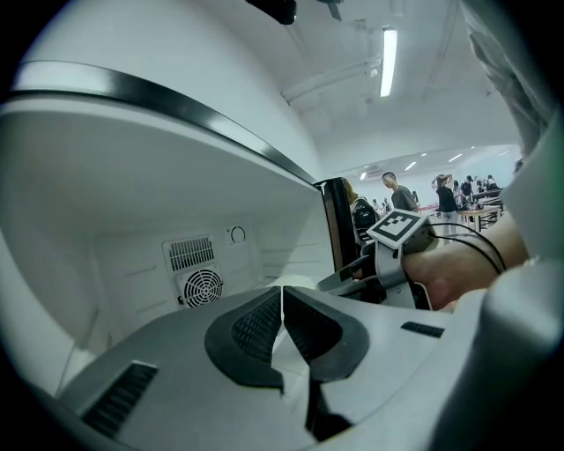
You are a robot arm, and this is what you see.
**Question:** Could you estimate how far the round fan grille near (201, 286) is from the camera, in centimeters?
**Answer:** 21.6 cm.

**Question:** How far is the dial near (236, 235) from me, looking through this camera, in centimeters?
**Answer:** 31.9 cm.

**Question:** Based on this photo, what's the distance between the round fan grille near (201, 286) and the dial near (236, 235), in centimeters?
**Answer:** 14.3 cm.

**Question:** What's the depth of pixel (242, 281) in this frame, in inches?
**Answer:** 12.1 in.

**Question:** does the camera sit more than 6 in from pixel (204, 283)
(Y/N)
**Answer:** Y.

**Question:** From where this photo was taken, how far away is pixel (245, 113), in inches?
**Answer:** 22.7 in.

